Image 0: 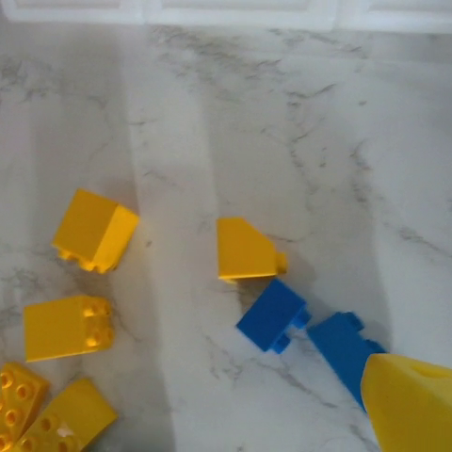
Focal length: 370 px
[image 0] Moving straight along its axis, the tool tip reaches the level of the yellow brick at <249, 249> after 3.8 inches.
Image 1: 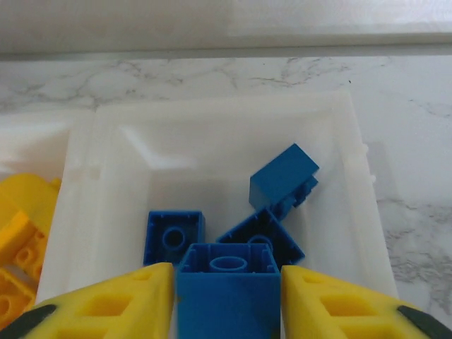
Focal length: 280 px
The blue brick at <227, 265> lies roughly 0.4 inches from the fingertips.
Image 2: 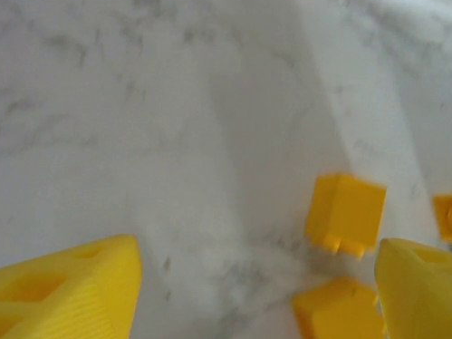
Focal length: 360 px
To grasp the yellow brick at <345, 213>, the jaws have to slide right.
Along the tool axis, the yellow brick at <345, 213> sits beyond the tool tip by 3.4 inches.
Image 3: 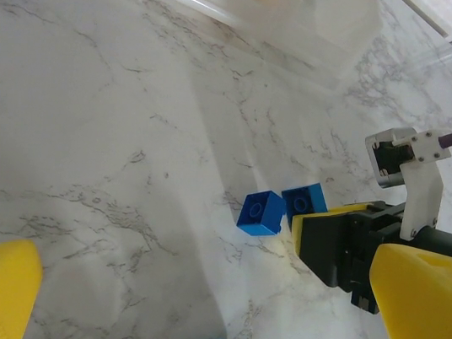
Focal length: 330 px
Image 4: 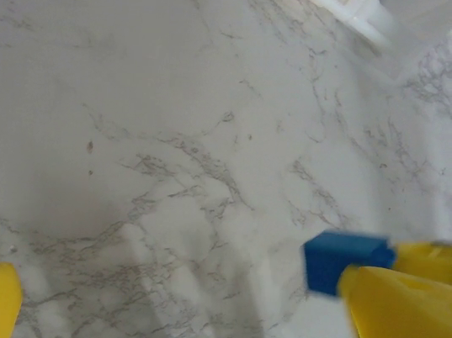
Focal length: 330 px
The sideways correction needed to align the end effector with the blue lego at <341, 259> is 3.4 inches right.
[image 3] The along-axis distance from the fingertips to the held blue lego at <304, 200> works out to 6.5 inches.
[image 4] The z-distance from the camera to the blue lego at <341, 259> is 7.1 inches.
